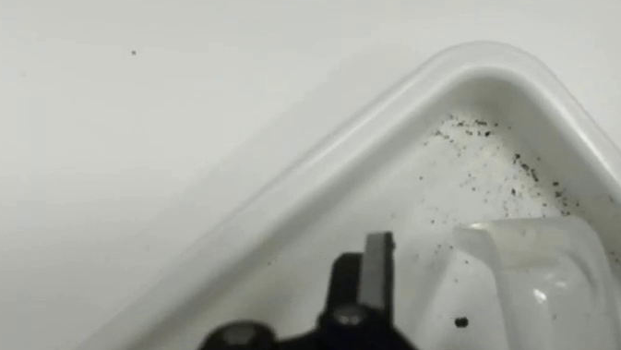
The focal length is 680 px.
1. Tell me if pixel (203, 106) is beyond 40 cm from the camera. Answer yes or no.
No.
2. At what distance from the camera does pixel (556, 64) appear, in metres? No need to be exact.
0.26 m.
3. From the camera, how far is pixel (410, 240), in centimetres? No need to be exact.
24 cm.
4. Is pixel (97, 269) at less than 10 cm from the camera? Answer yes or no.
No.
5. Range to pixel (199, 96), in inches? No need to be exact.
10 in.
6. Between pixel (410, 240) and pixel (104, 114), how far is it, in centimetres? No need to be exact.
12 cm.
